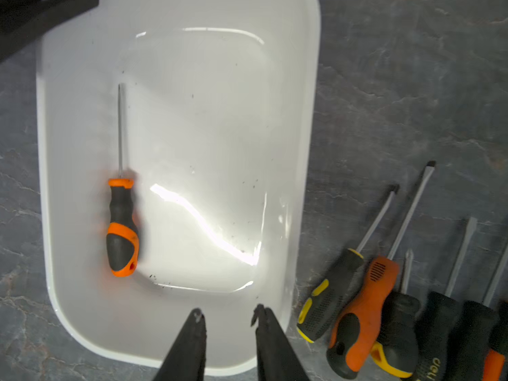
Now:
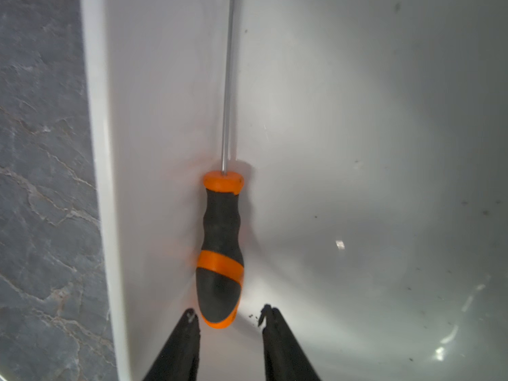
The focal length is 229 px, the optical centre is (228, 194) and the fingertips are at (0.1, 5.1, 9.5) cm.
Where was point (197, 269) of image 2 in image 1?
[107, 238]
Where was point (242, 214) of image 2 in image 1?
[134, 202]
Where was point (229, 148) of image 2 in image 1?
[123, 162]
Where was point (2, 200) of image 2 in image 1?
out of view
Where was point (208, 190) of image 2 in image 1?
[111, 187]
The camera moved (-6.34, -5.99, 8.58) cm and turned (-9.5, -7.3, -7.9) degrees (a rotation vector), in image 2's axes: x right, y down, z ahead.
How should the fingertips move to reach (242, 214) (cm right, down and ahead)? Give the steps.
Same point in image 1: (134, 202)
Lens distortion: small
With the camera's turn undone = (134, 202) rotated by (9.5, 7.3, 7.9) degrees = (168, 154)
Parallax in x = 168 - 242 = -74 px
Pixels from centre = 168 - 228 = -60 px
Depth = (focal length * move right - pixels from centre * move ahead) / parallax = (229 * (-6.34) - (-60) * 8.58) / (-74) = (-1451.86 - (-514.8)) / (-74) = -937.06 / (-74) = 12.7 cm
Right of the camera = (x - centre x) * depth / focal length = (242 - 228) * 12.7 / 229 = 0.8 cm
Down from the camera = (y - centre y) * depth / focal length = (214 - 194) * 12.7 / 229 = 1.1 cm
Offset = (right, down, depth) - fingertips = (0.8, 1.1, 12.7) - (0.1, 5.1, 9.5) = (0.7, -4.0, 3.2) cm
Is that point where the fingertips would close? no
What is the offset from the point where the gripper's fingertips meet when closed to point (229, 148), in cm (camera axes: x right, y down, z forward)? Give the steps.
Same point in image 1: (123, 162)
Lens distortion: small
With the camera's turn undone = (123, 162) rotated by (9.5, 7.3, 7.9) degrees = (161, 112)
Parallax in x = 161 - 229 = -68 px
Pixels from centre = 161 - 228 = -67 px
Depth = (focal length * move right - pixels from centre * move ahead) / parallax = (229 * (-6.34) - (-67) * 8.58) / (-68) = (-1451.86 - (-574.86)) / (-68) = -877 / (-68) = 12.9 cm
Right of the camera ≈ 0.1 cm
Down from the camera ≈ -2.4 cm
Offset = (right, down, depth) - fingertips = (0.1, -2.4, 12.9) - (0.1, 5.1, 9.5) = (0.0, -7.5, 3.4) cm
Is that point where the fingertips would close? no
